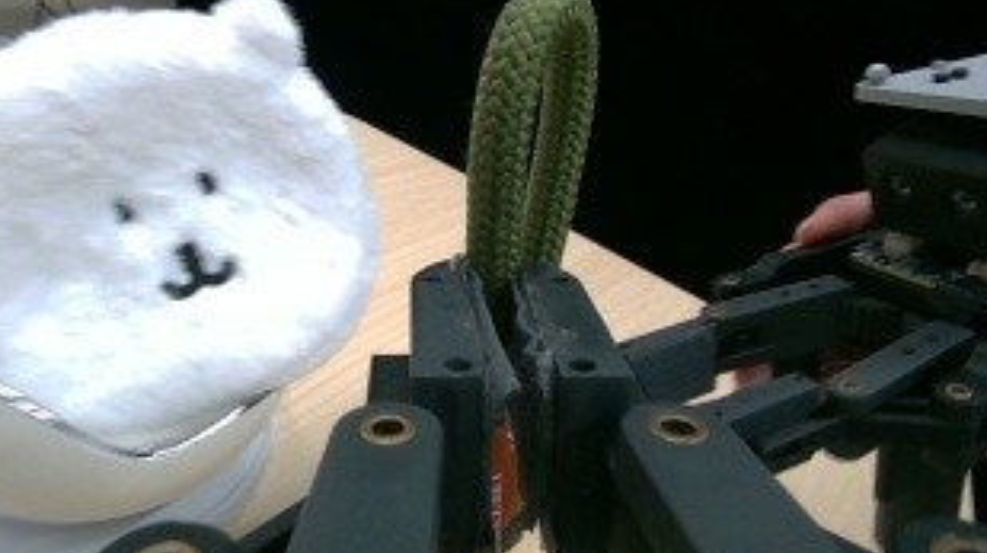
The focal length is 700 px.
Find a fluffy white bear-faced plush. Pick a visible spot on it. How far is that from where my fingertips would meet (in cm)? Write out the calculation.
Where the fingertips would meet: pixel (493, 315), depth ~ 11.4 cm
Fluffy white bear-faced plush: pixel (122, 266), depth ~ 20.6 cm
Forward = object depth - fingertip depth = 20.6 - 11.4 = 9.2 cm
Right of the fingertips ~ -10.2 cm
Down from the fingertips ~ -0.8 cm
Distance = sqrt(forward**2 + right**2 + down**2) = sqrt(9.2**2 + (-10.2)**2 + (-0.8)**2) = 13.8 cm
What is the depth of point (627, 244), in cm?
113.1
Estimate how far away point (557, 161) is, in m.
0.127
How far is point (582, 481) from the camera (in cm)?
8.2
